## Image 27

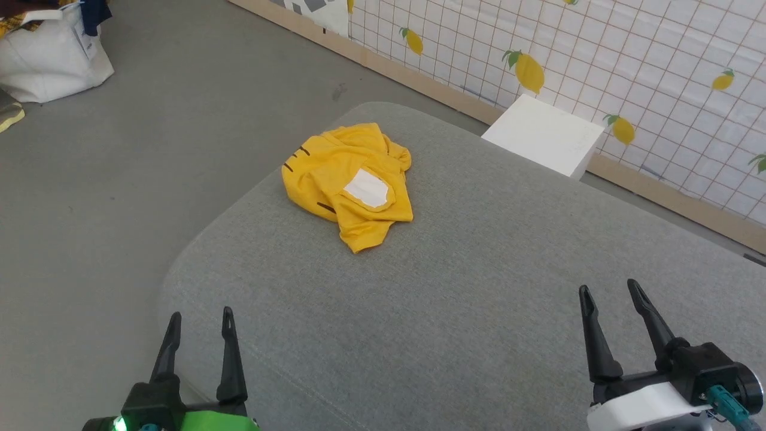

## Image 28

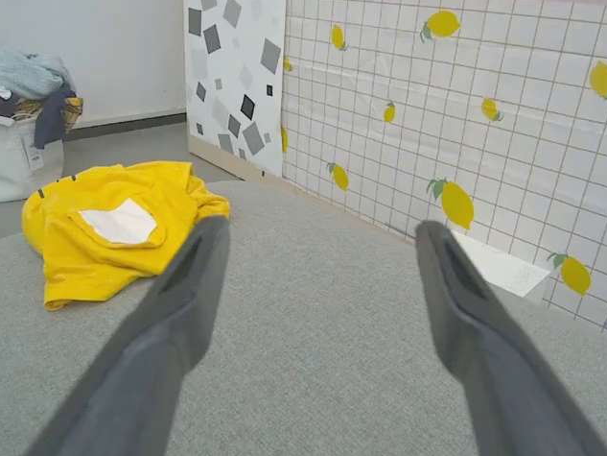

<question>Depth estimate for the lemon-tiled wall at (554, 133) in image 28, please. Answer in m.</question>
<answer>0.821</answer>
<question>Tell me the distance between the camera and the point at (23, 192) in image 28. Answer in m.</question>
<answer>1.365</answer>
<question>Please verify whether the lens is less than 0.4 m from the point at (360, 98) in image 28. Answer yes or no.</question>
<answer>no</answer>
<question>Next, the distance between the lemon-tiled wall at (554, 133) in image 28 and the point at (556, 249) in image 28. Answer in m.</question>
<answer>0.218</answer>
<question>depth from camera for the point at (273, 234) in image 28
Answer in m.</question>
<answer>0.512</answer>
